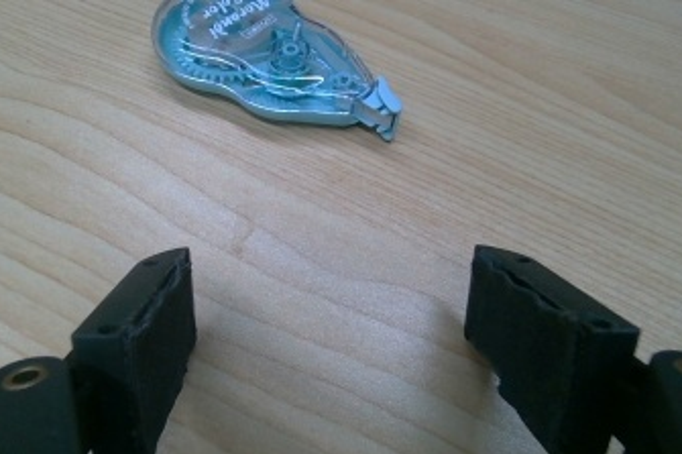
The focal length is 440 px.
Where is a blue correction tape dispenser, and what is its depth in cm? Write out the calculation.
Position in the image: (243, 49)
Edge pixels: (152, 37), (383, 78)
Apparent size = √((383 - 152)² + (78 - 37)²) = 235 px
Physical size ≈ 8.1 cm
Depth = focal length × physical size / apparent size = 440 × 8.1 / 235 = 15.2 cm
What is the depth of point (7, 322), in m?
0.107
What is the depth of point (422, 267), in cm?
11.6
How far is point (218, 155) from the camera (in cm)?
13.5
